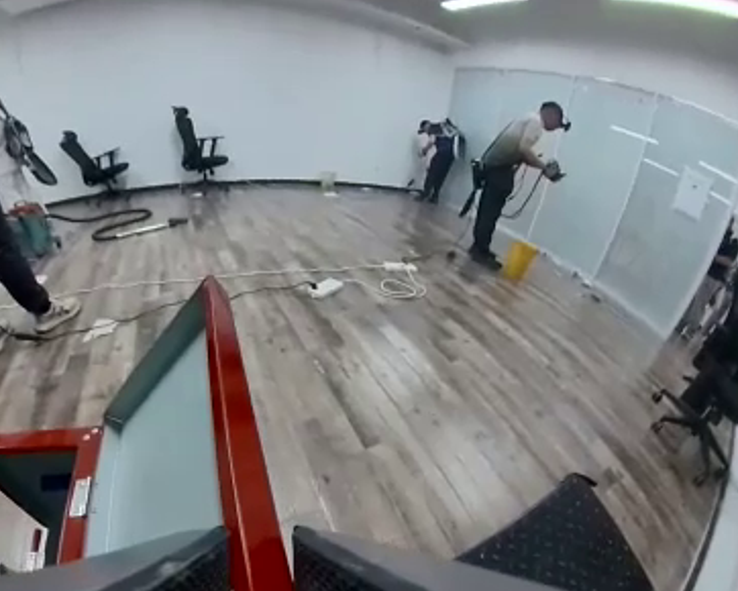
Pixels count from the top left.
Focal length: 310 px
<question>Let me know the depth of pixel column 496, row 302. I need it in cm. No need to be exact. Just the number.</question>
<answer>222</answer>
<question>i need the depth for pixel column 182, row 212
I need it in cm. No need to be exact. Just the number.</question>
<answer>285</answer>
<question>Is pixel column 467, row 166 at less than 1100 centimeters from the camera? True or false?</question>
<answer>True</answer>
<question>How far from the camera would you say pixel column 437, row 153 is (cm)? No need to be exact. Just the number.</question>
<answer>536</answer>
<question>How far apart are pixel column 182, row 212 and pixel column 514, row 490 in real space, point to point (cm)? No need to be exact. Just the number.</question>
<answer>342</answer>
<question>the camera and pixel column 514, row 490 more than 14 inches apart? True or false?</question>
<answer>True</answer>
